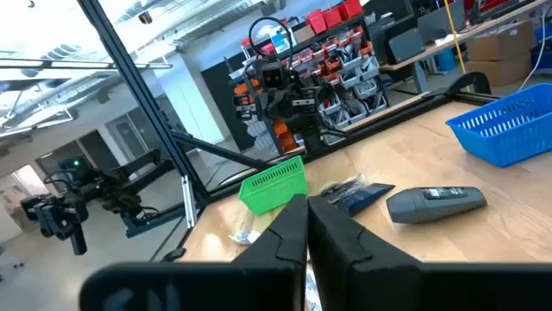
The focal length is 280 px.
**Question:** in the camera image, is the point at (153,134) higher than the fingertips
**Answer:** yes

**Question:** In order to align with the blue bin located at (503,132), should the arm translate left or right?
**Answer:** right

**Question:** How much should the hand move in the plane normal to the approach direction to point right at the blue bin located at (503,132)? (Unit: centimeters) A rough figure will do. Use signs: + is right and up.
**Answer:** [29, -4]

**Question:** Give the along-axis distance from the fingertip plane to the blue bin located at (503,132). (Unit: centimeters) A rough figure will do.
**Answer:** 26

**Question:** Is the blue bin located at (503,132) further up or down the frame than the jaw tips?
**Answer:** up

